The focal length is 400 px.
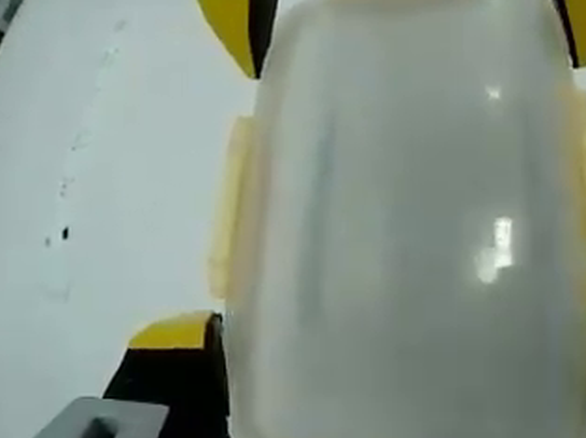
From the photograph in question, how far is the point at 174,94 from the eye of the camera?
273mm

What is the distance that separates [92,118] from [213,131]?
0.161 meters

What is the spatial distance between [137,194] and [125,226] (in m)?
0.024

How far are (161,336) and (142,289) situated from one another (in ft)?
0.516

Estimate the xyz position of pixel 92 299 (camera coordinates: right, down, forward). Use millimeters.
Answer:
(-155, 67, 271)

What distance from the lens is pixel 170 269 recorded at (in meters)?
0.237

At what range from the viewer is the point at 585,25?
0.082 m

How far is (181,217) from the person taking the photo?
0.791 feet

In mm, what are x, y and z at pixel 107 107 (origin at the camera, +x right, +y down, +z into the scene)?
(-170, -85, 315)

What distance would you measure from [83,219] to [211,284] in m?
0.156

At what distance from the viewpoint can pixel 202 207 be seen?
9.22 inches

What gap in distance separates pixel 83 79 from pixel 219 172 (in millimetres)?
243

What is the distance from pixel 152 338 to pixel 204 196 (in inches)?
5.60

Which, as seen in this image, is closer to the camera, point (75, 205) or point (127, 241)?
point (127, 241)

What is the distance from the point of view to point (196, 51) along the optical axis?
274 millimetres

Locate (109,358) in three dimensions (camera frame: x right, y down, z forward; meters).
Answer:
(-0.137, 0.105, 0.253)

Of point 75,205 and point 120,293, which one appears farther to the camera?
point 75,205

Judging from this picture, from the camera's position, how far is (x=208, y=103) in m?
0.253

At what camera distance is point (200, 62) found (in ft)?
0.881

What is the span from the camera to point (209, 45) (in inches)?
10.59
